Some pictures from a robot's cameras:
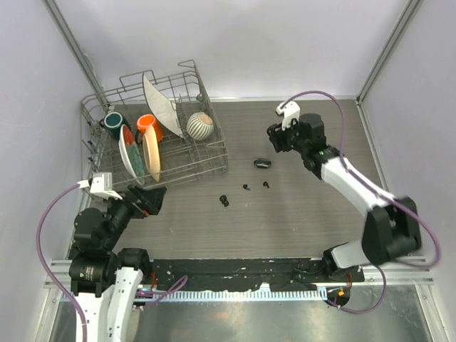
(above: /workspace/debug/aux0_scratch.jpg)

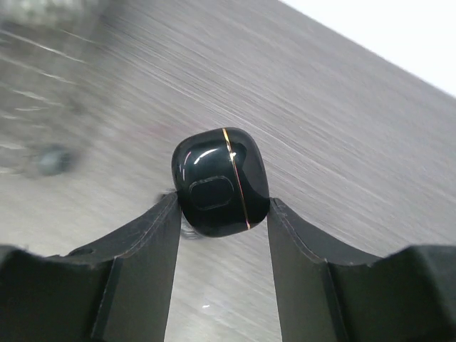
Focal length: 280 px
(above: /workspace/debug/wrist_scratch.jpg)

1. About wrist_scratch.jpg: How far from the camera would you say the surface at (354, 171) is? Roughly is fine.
0.36 m.
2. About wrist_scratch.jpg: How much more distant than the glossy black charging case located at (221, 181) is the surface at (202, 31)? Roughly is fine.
0.27 m.
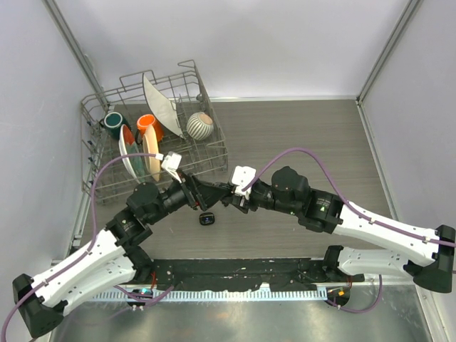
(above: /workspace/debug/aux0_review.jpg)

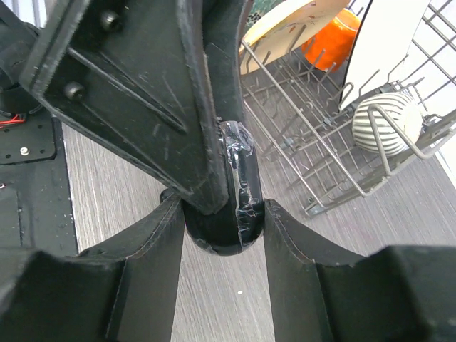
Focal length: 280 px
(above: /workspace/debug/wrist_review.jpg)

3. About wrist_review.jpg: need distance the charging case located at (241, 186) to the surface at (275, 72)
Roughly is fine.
0.45 m.
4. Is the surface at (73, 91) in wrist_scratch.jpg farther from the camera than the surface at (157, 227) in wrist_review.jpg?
Yes.
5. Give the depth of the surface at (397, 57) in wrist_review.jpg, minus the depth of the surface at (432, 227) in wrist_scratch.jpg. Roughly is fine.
0.18 m.
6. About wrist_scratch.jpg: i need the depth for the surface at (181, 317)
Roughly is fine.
0.30 m.
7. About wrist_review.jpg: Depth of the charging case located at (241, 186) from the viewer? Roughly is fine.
0.13 m.
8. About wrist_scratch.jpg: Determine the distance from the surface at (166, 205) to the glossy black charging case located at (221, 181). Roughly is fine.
0.03 m.
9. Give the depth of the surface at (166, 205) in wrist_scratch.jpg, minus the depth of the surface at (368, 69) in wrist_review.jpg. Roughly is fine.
-0.36 m.
